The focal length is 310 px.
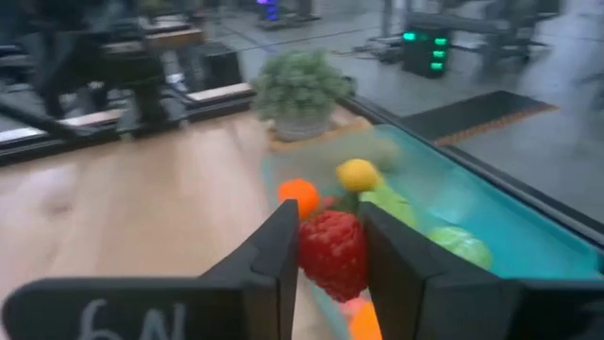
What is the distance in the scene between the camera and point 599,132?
223.2 centimetres

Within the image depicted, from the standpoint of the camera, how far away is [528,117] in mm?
2514

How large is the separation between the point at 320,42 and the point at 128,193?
15.417ft

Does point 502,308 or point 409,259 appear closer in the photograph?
point 502,308

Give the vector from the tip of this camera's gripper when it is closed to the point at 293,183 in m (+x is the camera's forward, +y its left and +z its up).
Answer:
(0.250, 0.019, 0.000)

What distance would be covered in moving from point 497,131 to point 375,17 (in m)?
3.636

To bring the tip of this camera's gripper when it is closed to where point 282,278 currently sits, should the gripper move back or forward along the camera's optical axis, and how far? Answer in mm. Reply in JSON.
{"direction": "back", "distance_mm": 43}

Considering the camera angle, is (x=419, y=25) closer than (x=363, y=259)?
No

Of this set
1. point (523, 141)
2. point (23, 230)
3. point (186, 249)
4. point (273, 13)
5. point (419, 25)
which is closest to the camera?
point (186, 249)

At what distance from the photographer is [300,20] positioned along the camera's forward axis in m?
5.398

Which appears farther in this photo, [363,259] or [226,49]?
[226,49]

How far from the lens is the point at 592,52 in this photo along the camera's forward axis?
3654mm

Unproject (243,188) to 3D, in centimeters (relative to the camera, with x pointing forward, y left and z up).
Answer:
(42.9, 8.1, -2.9)

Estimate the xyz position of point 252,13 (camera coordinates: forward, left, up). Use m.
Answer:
(5.347, 0.851, 2.708)

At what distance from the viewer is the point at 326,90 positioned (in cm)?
43.5

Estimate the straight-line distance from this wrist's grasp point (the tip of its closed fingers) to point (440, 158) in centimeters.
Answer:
27.4

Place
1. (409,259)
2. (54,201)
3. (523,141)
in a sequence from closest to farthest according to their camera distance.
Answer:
(409,259) < (54,201) < (523,141)

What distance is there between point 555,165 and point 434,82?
1.716 m

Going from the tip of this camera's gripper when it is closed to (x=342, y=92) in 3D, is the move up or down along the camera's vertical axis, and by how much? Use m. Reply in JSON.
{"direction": "up", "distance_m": 0.130}

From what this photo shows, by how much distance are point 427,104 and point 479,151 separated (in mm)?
888

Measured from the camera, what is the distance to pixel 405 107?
9.427 ft

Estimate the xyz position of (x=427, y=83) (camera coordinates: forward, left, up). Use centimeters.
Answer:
(335.8, -140.3, 92.9)

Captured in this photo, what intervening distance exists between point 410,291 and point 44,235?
46.3cm

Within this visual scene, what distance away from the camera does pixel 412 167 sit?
1.283 ft

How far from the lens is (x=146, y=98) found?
584 millimetres

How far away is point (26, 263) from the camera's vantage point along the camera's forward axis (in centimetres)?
33.7

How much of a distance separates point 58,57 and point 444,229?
1.517 ft
